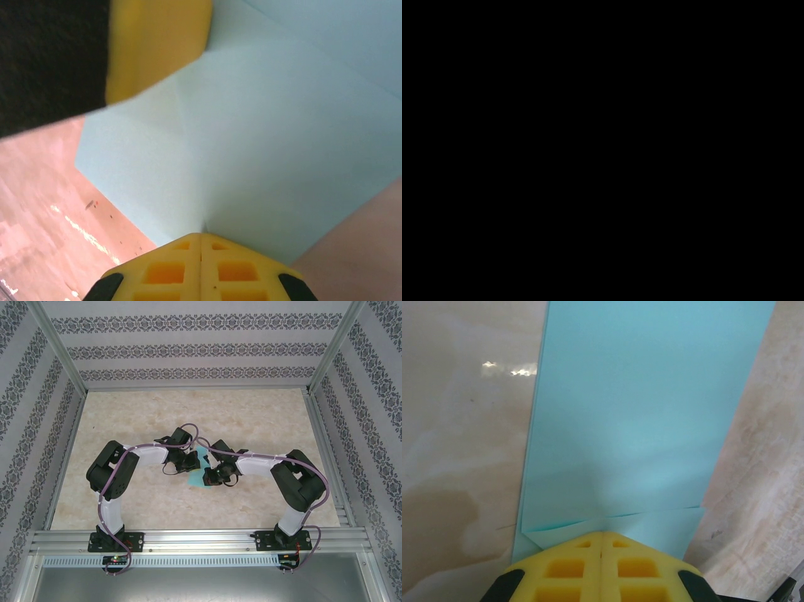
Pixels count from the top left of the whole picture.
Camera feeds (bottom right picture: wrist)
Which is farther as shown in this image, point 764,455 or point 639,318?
point 764,455

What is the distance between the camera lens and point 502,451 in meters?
0.060

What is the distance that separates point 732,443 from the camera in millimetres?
128

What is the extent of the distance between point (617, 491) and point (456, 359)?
0.063 m

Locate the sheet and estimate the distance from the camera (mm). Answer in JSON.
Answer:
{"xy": [653, 414], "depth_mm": 87}

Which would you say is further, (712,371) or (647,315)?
(712,371)

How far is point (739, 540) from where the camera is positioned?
19.0cm

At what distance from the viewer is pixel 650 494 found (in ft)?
0.335

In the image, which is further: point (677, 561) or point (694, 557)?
point (694, 557)

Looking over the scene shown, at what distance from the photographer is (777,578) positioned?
346mm

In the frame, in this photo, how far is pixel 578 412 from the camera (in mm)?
69

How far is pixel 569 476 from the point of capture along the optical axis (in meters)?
0.075

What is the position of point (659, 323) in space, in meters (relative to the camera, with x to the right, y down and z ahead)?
(0.018, -0.040, 0.074)

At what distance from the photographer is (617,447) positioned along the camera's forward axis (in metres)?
0.083

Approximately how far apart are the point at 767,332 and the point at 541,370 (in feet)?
0.359

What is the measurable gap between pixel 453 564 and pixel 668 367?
8.7 centimetres

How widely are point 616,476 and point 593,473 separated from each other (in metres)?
0.010

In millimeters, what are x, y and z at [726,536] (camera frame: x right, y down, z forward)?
(89, 58, 170)
